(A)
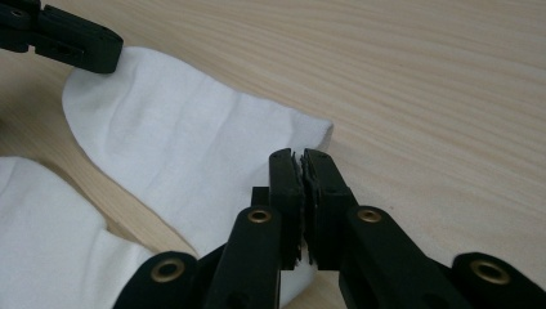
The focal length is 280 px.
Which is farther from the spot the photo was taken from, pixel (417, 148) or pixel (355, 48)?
Pixel (355, 48)

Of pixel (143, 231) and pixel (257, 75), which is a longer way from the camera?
Pixel (257, 75)

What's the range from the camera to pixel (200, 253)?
0.122 m

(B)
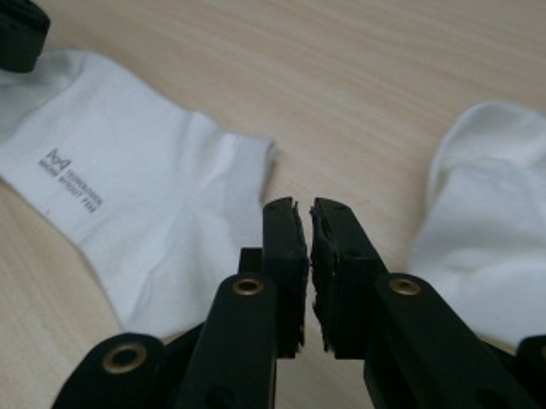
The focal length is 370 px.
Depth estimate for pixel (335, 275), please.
0.073 m

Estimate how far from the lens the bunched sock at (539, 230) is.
0.121 m

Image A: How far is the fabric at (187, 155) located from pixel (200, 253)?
0.060 m

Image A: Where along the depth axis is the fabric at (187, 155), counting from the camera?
0.161 m

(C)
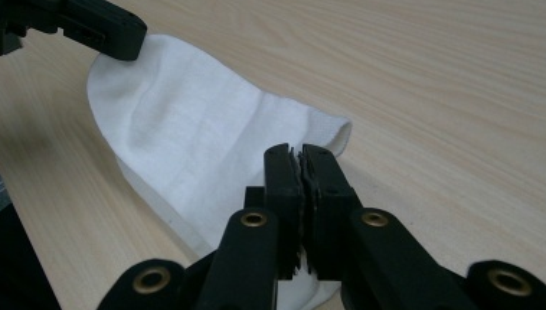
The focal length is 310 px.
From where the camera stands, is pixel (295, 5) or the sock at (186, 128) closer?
The sock at (186, 128)

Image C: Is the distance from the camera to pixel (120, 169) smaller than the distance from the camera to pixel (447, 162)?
No

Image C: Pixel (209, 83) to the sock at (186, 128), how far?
0.029 m

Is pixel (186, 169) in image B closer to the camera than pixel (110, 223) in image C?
Yes

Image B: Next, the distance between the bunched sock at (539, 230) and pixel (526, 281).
0.018 m

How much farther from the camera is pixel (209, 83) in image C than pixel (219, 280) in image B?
0.034 m

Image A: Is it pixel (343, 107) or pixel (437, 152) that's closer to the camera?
Pixel (437, 152)

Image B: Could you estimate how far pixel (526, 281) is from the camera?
0.118 m

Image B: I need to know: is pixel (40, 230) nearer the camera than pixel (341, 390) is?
No

